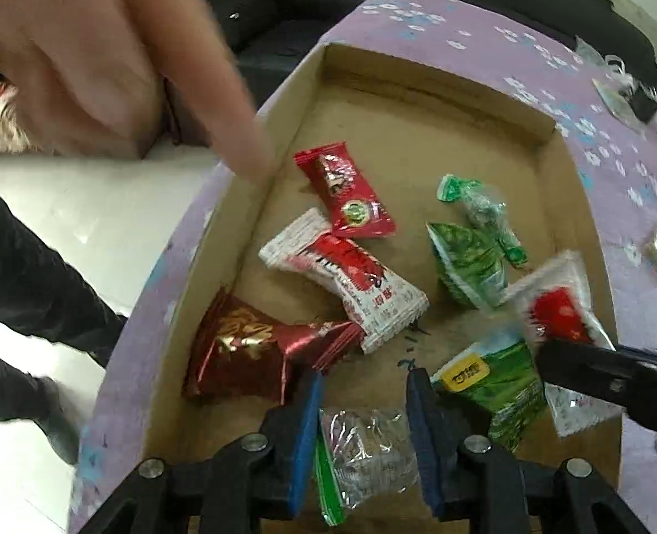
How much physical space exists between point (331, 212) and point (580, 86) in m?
0.495

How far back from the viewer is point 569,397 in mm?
108

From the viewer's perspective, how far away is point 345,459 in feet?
0.342

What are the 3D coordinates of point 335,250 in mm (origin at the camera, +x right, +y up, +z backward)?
(3, 7, -152)

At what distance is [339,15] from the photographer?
108.5 cm

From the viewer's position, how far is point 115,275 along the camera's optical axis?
98.5 centimetres

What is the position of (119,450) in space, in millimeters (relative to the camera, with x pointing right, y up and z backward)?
(-100, -81, -120)

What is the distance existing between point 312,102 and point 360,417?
206mm

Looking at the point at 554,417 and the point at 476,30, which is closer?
the point at 554,417

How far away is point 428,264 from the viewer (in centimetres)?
17.6

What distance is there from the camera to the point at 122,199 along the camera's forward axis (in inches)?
44.34

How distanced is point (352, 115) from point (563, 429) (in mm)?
231

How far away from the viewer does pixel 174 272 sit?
16.8 centimetres

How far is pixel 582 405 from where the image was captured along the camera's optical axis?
0.104 meters

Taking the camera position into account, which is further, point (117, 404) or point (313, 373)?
point (117, 404)

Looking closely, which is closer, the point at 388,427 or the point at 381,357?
the point at 388,427

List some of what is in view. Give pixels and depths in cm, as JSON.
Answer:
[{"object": "cardboard tray", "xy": [548, 193], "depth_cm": 22.0}, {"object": "yellow label", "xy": [464, 374], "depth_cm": 12.8}, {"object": "green pouch", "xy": [468, 266], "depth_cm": 13.9}, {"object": "red-and-white packet", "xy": [347, 277], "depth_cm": 14.2}, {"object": "green-twisted candy", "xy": [482, 210], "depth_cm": 18.1}, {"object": "round green seal", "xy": [355, 213], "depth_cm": 16.5}]

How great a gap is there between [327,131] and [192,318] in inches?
6.06
